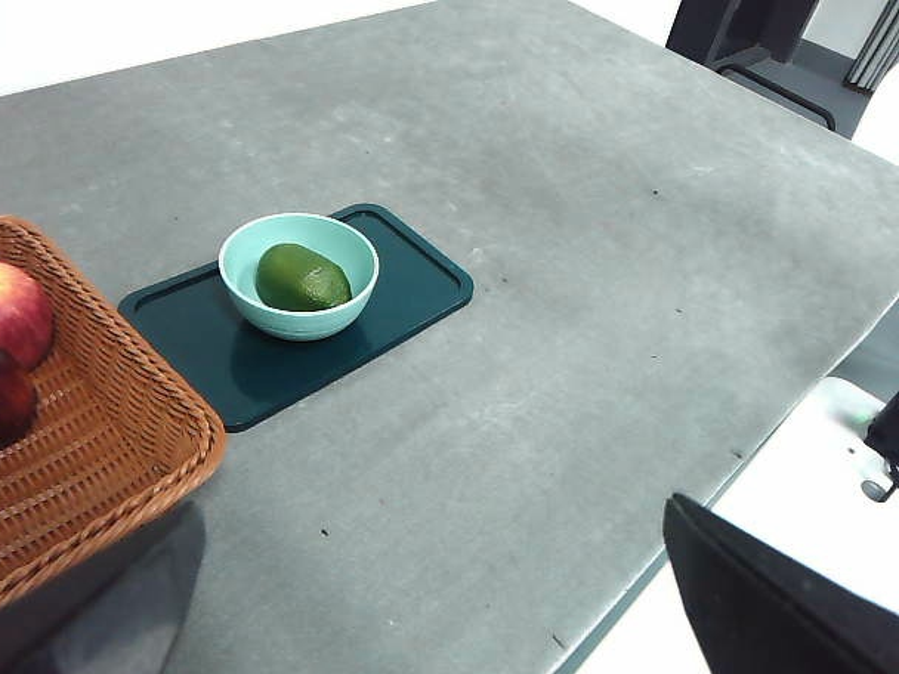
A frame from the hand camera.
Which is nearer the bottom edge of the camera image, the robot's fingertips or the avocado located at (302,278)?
The robot's fingertips

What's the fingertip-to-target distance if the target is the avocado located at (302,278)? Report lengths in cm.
41.9 centimetres

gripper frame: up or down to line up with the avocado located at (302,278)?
Down

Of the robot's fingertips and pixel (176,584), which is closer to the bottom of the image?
Pixel (176,584)

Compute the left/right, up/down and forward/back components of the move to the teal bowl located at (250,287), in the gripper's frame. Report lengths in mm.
150 millimetres left, 66 millimetres down and 417 millimetres forward

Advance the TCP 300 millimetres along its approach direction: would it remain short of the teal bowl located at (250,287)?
Yes

